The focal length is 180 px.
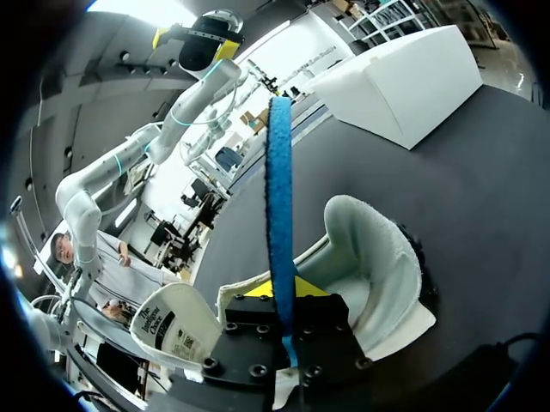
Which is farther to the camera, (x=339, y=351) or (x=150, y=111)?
(x=150, y=111)

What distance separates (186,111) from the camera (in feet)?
1.384

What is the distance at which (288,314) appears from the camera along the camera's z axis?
2.93 inches

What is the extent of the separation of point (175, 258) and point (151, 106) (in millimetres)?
4064

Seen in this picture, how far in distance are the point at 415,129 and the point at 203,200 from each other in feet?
6.990

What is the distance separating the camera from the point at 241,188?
858mm

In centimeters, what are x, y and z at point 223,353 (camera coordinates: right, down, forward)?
(-2.4, 5.1, 4.7)

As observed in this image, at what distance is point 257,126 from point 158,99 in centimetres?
280.6

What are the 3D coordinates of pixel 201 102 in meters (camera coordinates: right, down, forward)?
(-0.253, -0.318, 0.414)

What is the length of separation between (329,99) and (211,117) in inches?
41.80

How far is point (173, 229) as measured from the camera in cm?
364.3

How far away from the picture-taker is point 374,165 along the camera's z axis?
26.4 centimetres

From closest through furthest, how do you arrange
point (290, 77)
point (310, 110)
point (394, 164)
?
1. point (394, 164)
2. point (310, 110)
3. point (290, 77)

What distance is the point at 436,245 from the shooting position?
0.125 m

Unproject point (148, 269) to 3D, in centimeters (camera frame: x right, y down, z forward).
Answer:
(-98.6, 40.8, 94.3)

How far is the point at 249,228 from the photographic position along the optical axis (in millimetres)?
461

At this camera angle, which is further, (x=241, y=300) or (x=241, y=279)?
(x=241, y=279)

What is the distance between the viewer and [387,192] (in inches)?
8.36

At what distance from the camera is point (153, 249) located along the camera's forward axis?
413.3cm

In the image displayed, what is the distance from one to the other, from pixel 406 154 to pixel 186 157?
194.3 cm

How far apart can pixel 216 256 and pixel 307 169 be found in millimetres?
370

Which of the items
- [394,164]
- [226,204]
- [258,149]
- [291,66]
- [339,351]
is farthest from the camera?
[291,66]
